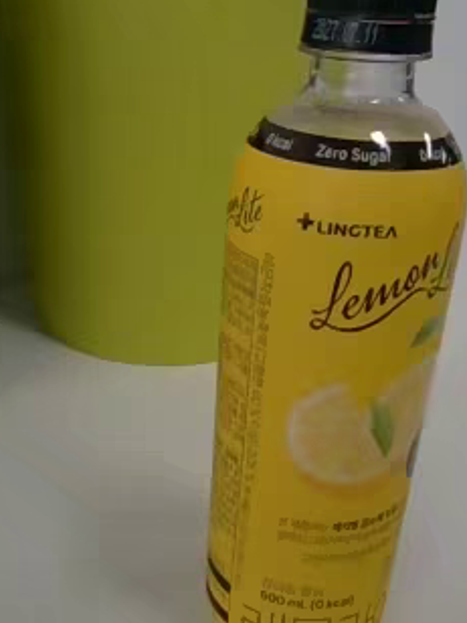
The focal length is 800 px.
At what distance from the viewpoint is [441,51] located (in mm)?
733

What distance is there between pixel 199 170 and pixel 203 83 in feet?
0.132

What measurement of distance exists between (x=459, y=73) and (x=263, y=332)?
2.019ft

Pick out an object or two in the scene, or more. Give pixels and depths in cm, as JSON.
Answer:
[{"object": "bottle", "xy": [328, 350], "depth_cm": 20.5}]

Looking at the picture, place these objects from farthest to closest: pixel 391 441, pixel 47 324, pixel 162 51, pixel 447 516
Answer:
pixel 47 324 > pixel 162 51 > pixel 447 516 > pixel 391 441

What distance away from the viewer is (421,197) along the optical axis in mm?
194

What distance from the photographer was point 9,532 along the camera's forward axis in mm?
306

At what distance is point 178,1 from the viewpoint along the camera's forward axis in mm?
363

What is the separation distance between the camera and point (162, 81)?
0.379 meters

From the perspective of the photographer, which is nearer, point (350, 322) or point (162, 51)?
point (350, 322)

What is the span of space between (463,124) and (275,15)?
1.469 feet

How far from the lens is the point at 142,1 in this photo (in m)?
0.362

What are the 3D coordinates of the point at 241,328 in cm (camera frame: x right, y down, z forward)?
(0.2, 0.5, 21.7)

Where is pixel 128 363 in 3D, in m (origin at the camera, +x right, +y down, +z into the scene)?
(-0.060, 0.030, 0.449)

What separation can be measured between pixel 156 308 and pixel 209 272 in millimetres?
34

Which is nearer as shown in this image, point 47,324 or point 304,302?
point 304,302

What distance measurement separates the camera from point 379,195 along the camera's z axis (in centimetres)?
19.1

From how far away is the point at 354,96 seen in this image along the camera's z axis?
0.656 feet
